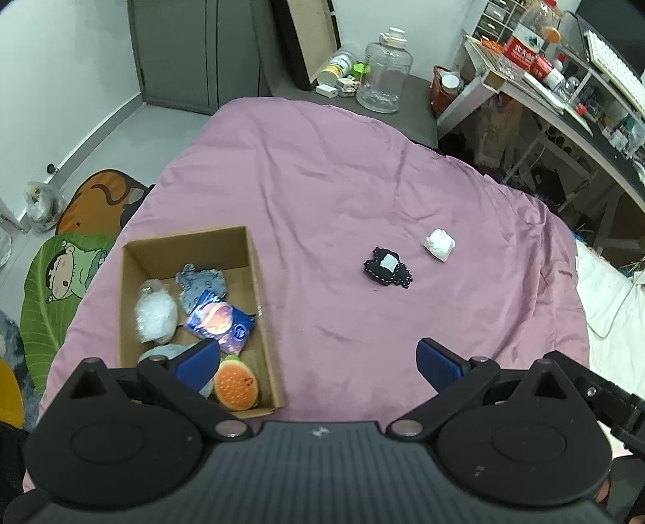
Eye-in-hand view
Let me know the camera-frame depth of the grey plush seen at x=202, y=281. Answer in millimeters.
359 millimeters
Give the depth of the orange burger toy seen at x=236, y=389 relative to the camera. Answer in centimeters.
29.7 centimeters
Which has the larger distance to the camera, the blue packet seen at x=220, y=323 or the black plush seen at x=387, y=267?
The black plush
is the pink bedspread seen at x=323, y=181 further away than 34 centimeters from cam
Yes
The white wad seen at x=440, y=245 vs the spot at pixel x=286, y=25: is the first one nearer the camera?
Yes
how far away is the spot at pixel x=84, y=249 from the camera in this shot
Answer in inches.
32.6 inches
